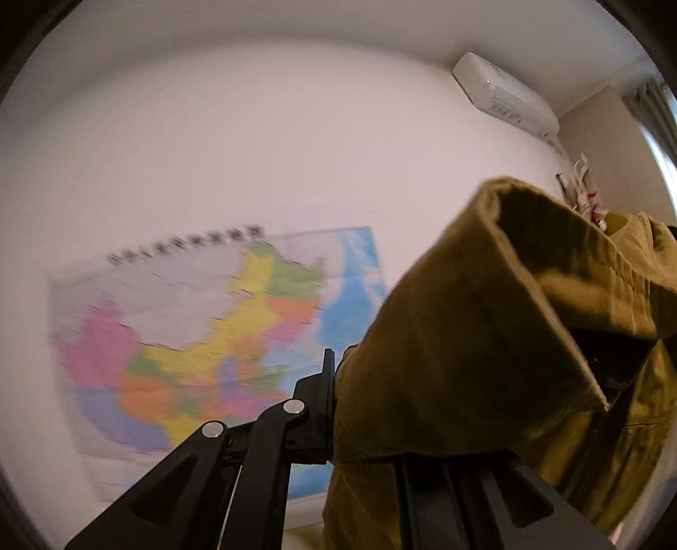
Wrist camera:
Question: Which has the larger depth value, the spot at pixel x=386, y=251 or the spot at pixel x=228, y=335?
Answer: spot at pixel x=386, y=251

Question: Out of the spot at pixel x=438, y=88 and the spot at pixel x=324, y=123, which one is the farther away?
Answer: spot at pixel x=438, y=88

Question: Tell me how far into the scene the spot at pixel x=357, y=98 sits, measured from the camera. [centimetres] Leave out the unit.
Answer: 48.2

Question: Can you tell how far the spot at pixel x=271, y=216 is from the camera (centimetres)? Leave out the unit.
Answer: 42.4

